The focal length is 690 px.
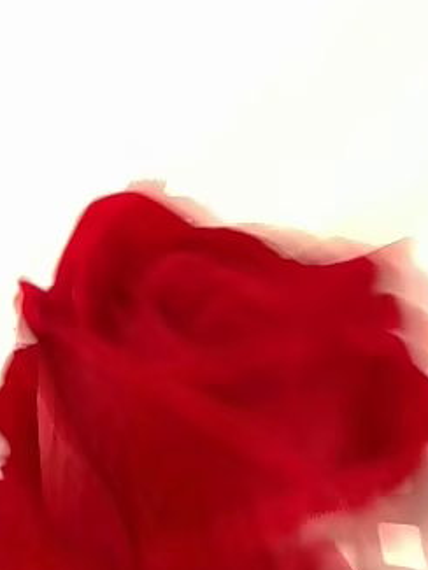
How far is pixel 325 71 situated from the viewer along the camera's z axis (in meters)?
0.296

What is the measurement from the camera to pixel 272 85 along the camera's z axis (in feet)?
0.938

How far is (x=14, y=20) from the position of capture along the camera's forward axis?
0.258m

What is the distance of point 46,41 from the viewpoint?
26.0cm

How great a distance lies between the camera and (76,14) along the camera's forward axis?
10.49 inches

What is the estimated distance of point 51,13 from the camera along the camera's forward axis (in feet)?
0.864

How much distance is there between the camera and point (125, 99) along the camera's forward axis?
0.262 meters
